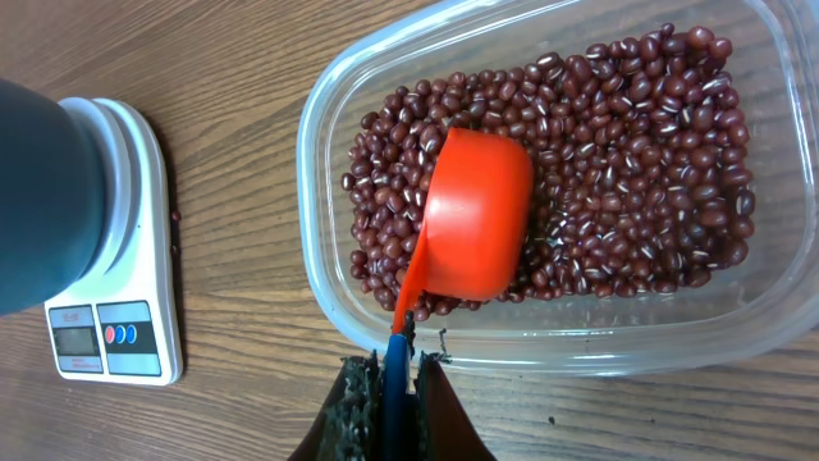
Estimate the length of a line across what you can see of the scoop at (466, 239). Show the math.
Actual size ≈ 3.3 cm
Endpoints: (423, 227), (519, 255)
Apparent size = √((519 - 423)² + (255 - 227)²) = 100 px
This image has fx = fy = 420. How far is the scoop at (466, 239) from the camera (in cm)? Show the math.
Distance from the camera = focal length · actual size / apparent size = 420 · 3.3 / 100 = 13.9 cm
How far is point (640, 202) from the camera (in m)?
0.136
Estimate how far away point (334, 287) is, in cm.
15.4
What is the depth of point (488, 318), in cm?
19.6
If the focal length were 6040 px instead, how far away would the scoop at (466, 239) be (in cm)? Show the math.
Distance from the camera = focal length · actual size / apparent size = 6040 · 3.3 / 100 = 199.3 cm
